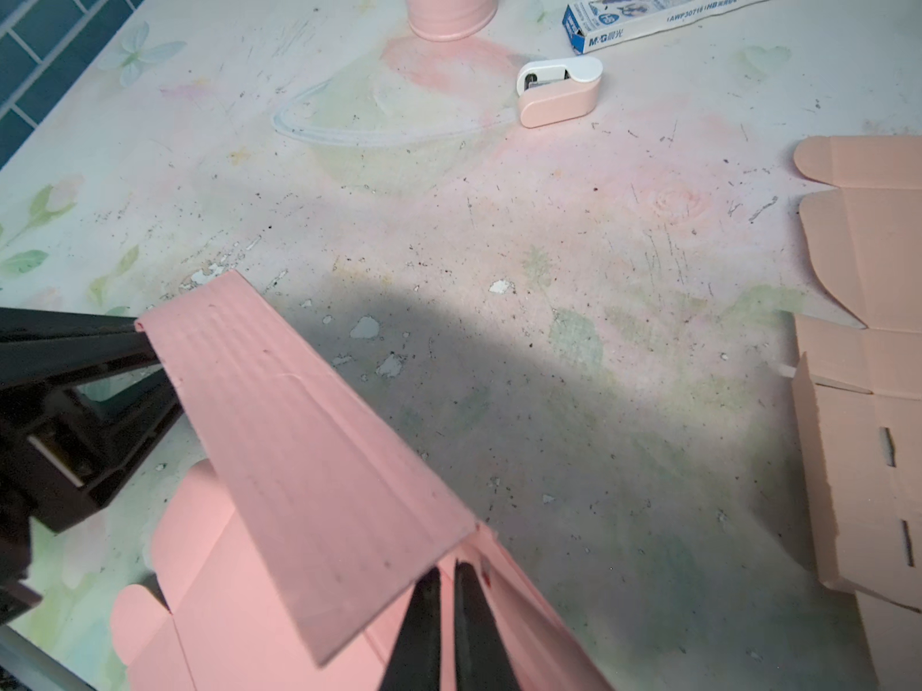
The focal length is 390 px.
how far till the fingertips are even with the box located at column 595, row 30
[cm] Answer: Approx. 36 cm
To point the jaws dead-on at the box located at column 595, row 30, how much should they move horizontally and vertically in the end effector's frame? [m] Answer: Right 0.14 m, then up 0.18 m
